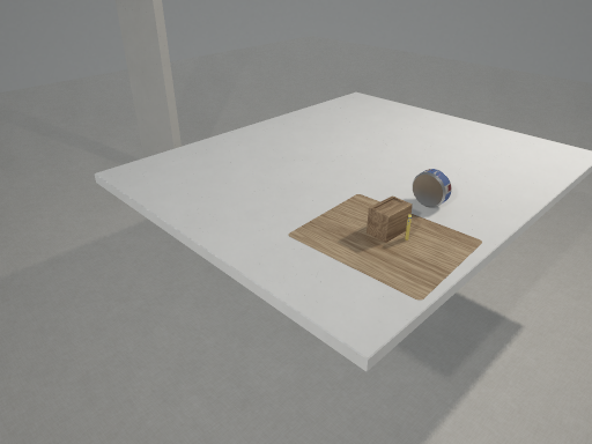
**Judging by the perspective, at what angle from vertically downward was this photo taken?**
59°

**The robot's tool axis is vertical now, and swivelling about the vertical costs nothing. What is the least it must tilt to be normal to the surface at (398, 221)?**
90°

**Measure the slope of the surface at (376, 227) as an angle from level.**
90°

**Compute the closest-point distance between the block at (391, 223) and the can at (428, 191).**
10.7 centimetres

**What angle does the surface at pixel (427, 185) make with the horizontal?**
90°

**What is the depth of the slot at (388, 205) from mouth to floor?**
0.3 centimetres

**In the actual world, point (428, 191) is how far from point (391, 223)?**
17.8 centimetres

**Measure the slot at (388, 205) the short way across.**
2.6 centimetres

